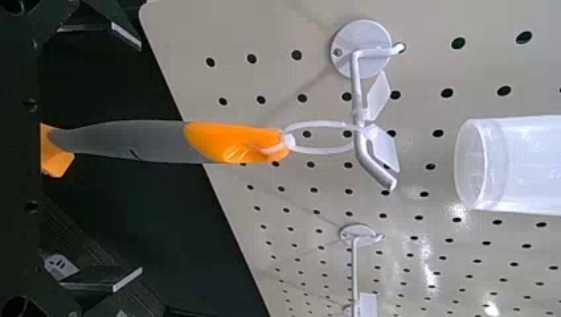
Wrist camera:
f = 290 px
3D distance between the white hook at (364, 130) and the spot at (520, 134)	4.5 centimetres
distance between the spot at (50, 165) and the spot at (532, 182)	21.1 centimetres
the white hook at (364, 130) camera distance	10.5 centimetres
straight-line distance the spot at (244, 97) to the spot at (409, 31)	10.7 centimetres
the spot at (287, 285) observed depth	37.1 centimetres
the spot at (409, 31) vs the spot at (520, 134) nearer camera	the spot at (520, 134)
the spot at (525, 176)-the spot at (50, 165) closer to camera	the spot at (525, 176)
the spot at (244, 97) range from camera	19.7 centimetres
